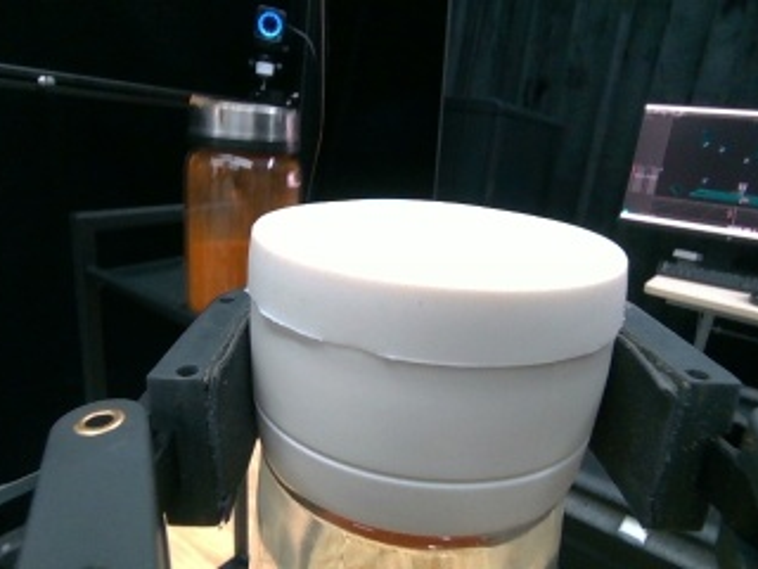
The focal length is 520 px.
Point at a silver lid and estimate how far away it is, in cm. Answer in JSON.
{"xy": [233, 122], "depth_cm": 23.4}
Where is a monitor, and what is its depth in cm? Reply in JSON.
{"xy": [742, 174], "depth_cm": 165.2}
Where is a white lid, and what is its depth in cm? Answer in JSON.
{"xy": [439, 283], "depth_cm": 6.2}
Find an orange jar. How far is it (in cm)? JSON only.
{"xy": [245, 178], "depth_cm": 24.2}
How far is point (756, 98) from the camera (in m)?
1.77
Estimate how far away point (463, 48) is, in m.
2.42
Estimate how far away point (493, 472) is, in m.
0.07
